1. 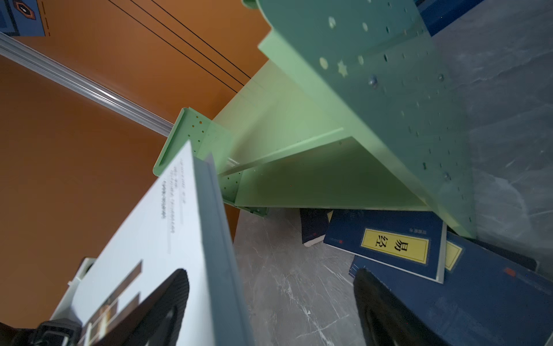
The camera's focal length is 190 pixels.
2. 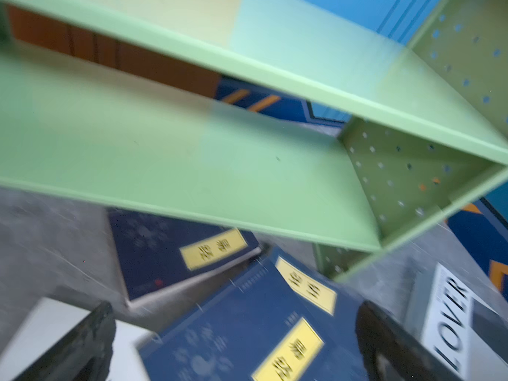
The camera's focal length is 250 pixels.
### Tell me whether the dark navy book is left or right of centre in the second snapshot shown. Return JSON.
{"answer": "left"}

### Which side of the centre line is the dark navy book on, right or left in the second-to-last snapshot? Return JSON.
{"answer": "right"}

